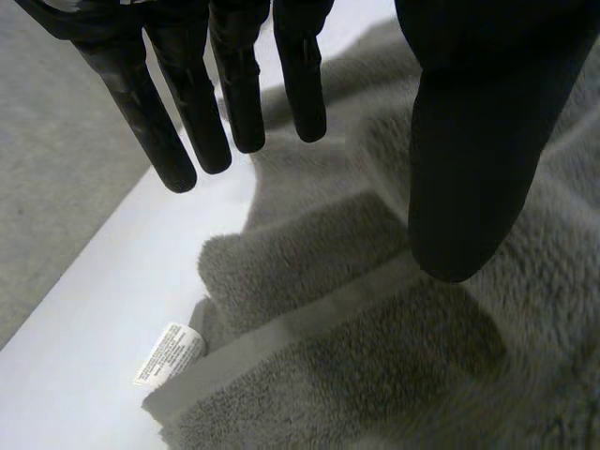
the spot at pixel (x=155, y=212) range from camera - 517 millimetres.
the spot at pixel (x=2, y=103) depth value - 496 millimetres.
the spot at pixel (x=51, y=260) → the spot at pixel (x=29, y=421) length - 262 millimetres.
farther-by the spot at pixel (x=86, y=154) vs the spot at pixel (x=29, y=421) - 193 millimetres.
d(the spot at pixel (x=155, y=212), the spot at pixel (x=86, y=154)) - 168 millimetres.
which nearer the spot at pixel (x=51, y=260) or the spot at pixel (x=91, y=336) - The spot at pixel (x=91, y=336).
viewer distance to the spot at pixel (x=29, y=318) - 549 millimetres.
